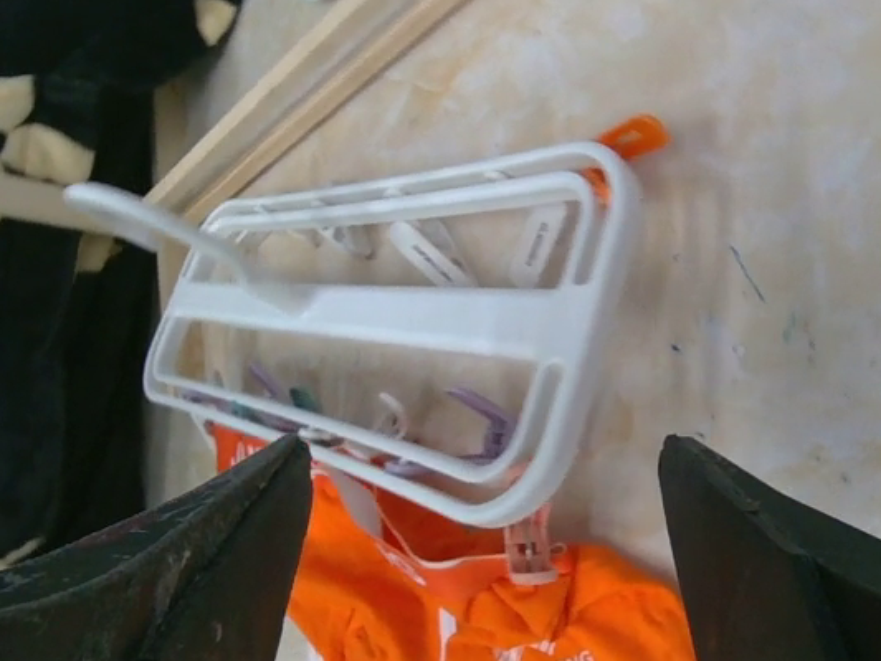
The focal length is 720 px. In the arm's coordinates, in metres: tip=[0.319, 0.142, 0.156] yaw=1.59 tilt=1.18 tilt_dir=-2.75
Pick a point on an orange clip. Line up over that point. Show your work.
Orange clip: at (638, 136)
Where the gripper would land: (754, 456)
Offset right in the picture ~ -0.026 m
Offset up in the picture ~ 0.117 m
Picture right, in the arm's axes = (cos(yaw), sin(yaw)) = (cos(1.59), sin(1.59)) = (-0.019, 1.000)
Picture up, in the arm's axes = (-sin(yaw), cos(yaw)) = (-1.000, -0.019)
Move = offset right * picture right + offset up * picture up = -0.026 * (-0.019, 1.000) + 0.117 * (-1.000, -0.019) = (-0.117, -0.028) m
Target = tip + move = (0.319, 0.142) + (-0.117, -0.028) = (0.202, 0.114) m
Distance to move = sqrt((-0.117)**2 + (-0.028)**2) = 0.120 m
Lined up already (within 0.02 m)? 0.120 >= 0.02, so no
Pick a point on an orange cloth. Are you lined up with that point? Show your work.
Orange cloth: at (476, 658)
Where the gripper would land: (754, 456)
Offset right in the picture ~ -0.131 m
Offset up in the picture ~ -0.090 m
Picture right, in the arm's axes = (cos(yaw), sin(yaw)) = (cos(1.59), sin(1.59)) = (-0.019, 1.000)
Picture up, in the arm's axes = (-sin(yaw), cos(yaw)) = (-1.000, -0.019)
Move = offset right * picture right + offset up * picture up = -0.131 * (-0.019, 1.000) + (-0.090) * (-1.000, -0.019) = (0.092, -0.129) m
Target = tip + move = (0.319, 0.142) + (0.092, -0.129) = (0.411, 0.013) m
Distance to move = sqrt(0.092**2 + (-0.129)**2) = 0.158 m
Lined up (within 0.02 m)? 0.158 >= 0.02, so no
